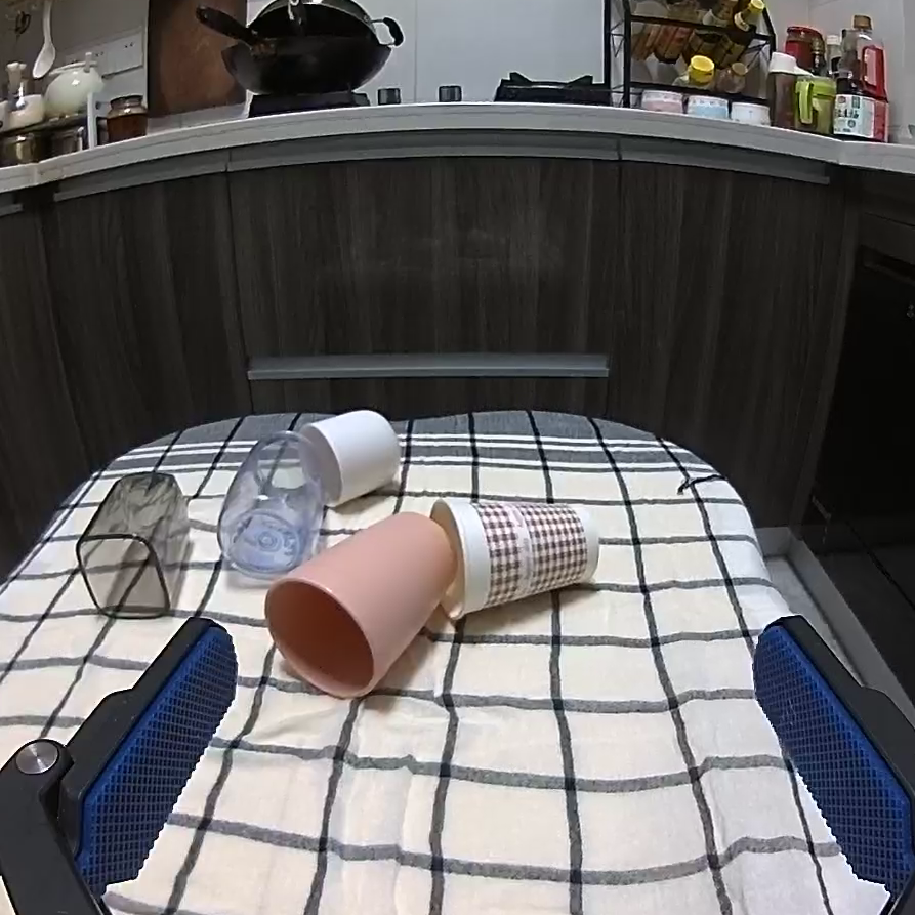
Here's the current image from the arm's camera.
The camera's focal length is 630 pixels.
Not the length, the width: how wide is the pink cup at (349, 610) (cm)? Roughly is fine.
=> 7 centimeters.
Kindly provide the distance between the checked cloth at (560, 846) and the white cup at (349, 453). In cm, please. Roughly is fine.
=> 32 centimeters.
